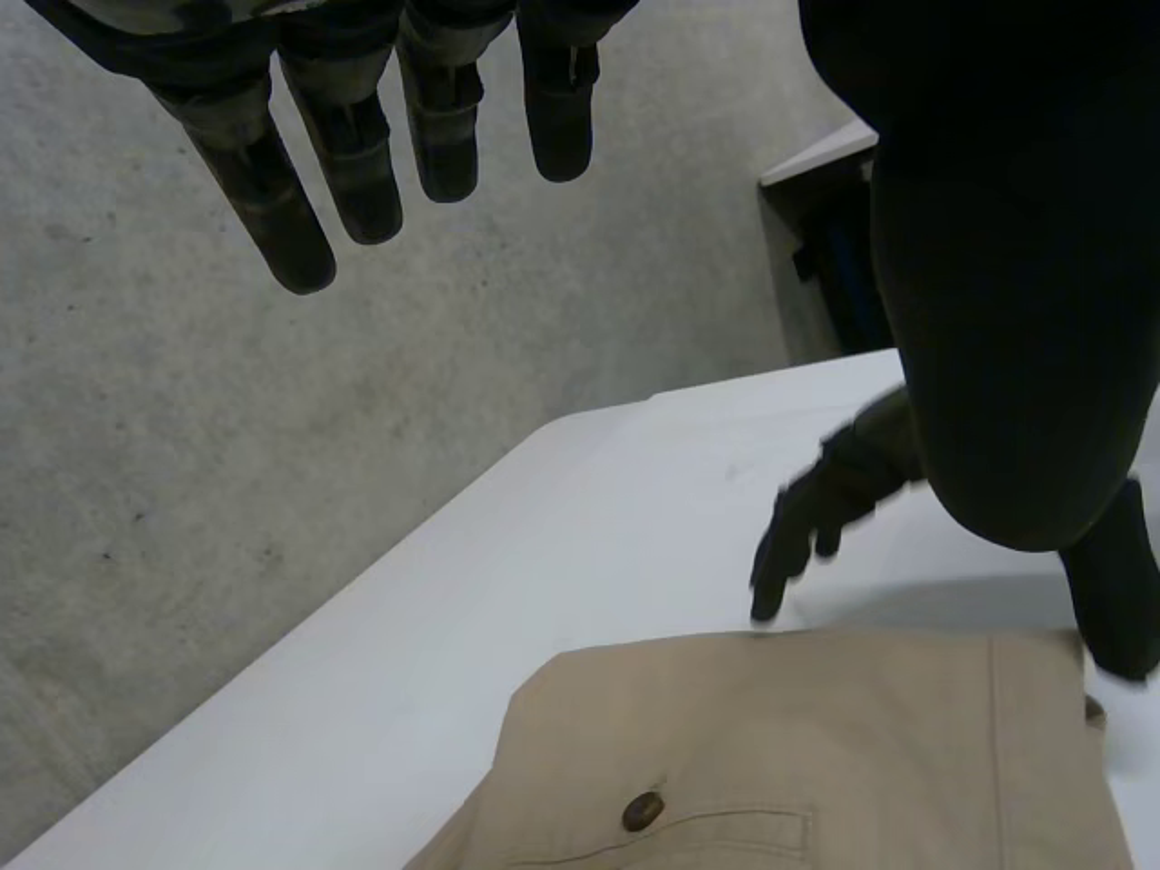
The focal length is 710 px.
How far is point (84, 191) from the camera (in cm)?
60.0
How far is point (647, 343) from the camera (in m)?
1.236
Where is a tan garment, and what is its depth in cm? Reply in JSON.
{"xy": [814, 762], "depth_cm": 27.1}
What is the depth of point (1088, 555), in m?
0.244
